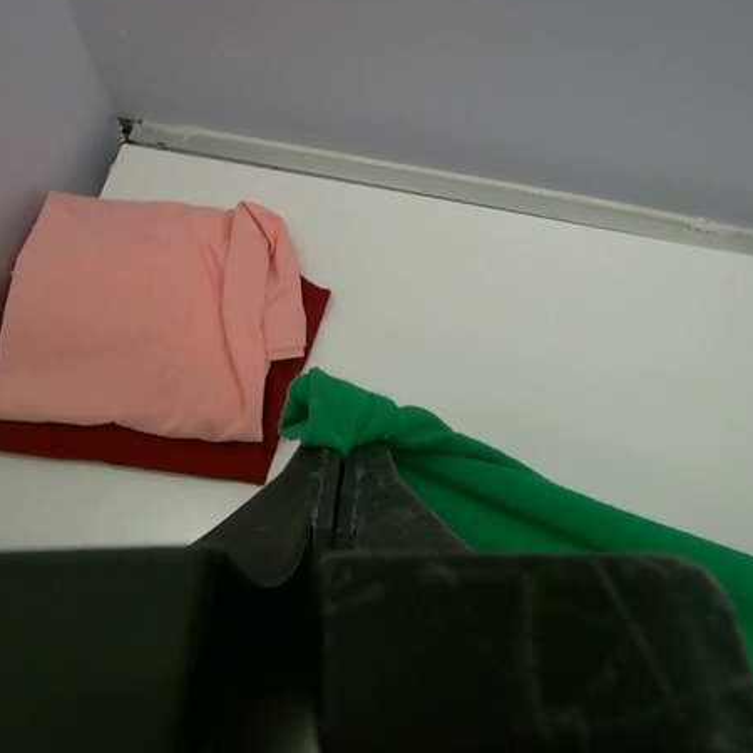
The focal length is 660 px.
Prompt: Do you know how wide the salmon pink t-shirt at (146, 310) is?
Response: 0.232 m

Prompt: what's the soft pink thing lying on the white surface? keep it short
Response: a folded piece of clothing

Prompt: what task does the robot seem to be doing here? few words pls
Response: folding and stacking clothes

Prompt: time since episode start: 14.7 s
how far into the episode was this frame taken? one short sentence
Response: This frame was taken 14.7 s after the episode started.

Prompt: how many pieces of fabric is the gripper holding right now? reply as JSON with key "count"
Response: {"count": 1}

